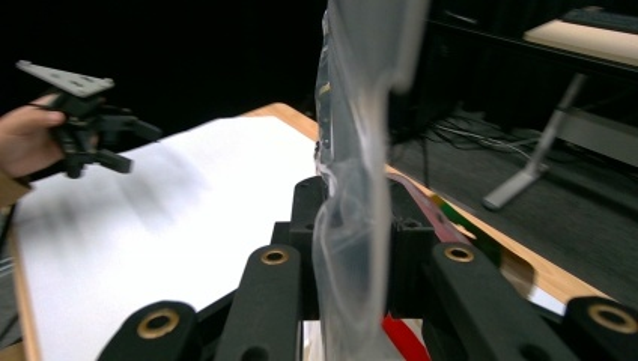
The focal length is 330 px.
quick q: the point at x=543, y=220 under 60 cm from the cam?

no

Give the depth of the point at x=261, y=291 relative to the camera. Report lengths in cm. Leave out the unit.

6.2

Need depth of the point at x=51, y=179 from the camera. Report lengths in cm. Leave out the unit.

58.0

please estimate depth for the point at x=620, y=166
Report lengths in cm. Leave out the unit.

169.8

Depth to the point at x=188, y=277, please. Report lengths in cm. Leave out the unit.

43.3

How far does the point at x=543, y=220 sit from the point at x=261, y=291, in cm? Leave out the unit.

173.0

